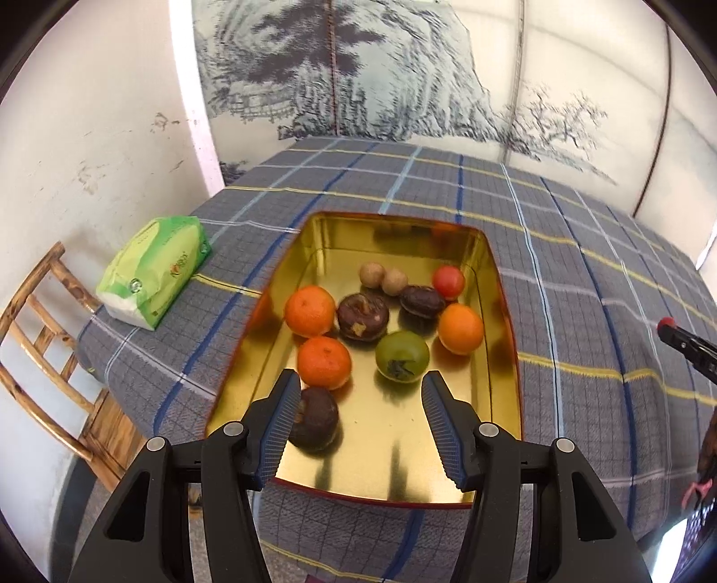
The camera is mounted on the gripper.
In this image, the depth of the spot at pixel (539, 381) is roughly 190 millimetres.
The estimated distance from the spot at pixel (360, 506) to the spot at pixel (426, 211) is 345 millimetres.
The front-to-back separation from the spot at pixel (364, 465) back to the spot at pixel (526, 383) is 32 millimetres.
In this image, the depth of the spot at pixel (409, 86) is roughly 549 millimetres.
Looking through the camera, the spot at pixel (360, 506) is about 139 millimetres away.
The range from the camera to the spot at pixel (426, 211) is 356 millimetres.
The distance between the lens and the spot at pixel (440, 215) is 352 millimetres.
